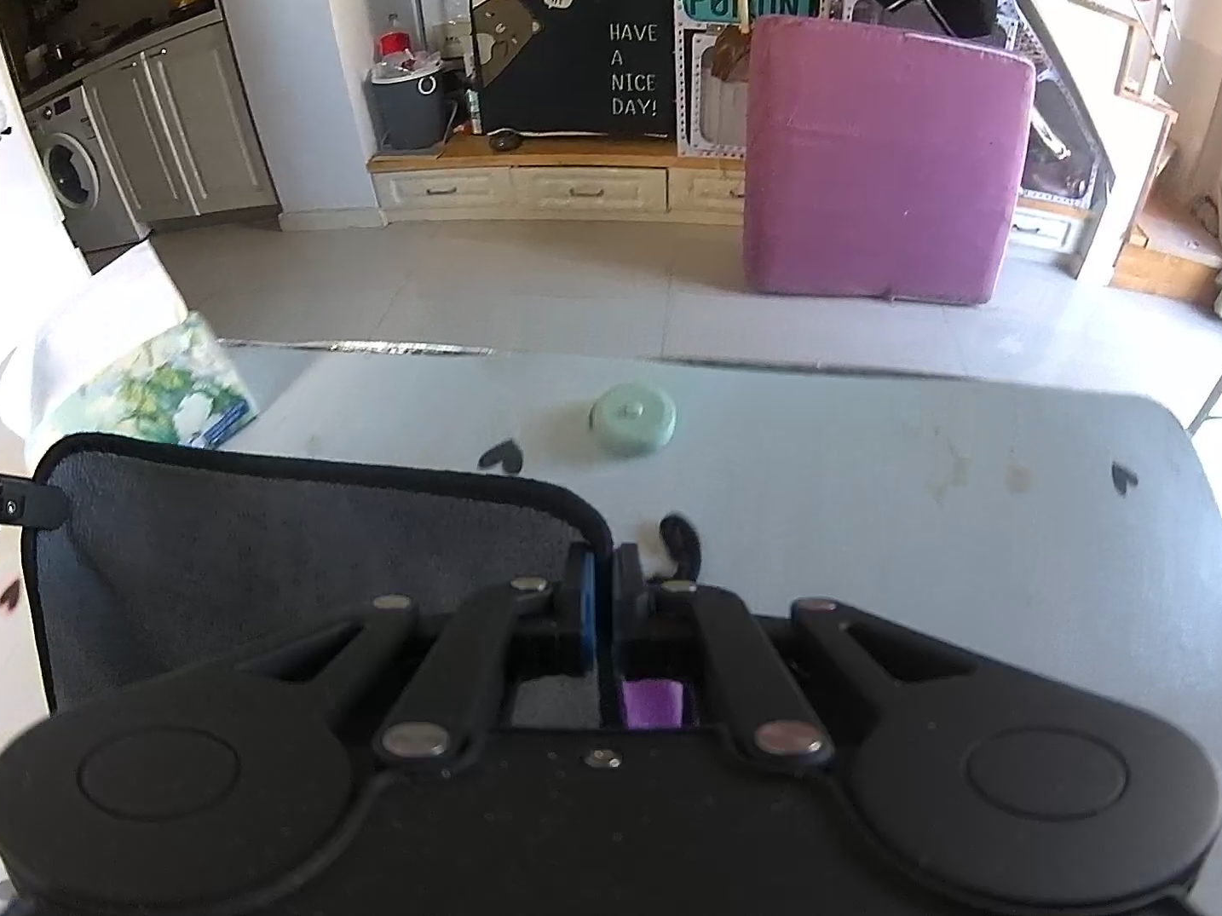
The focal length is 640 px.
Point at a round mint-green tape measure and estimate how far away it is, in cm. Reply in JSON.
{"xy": [634, 418], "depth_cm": 37.9}
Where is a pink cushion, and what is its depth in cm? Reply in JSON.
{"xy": [884, 149], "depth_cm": 137.4}
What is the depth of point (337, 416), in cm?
41.1
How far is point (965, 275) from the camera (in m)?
1.565
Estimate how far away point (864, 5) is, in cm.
129.5
